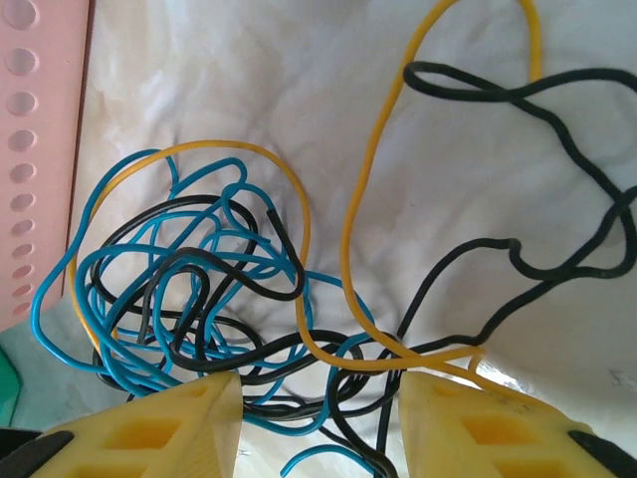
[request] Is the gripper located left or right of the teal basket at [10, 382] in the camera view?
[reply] right
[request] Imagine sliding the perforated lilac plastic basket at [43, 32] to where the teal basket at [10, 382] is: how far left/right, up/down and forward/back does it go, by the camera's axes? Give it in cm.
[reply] 16.4 to the left, 18.0 down and 19.3 forward
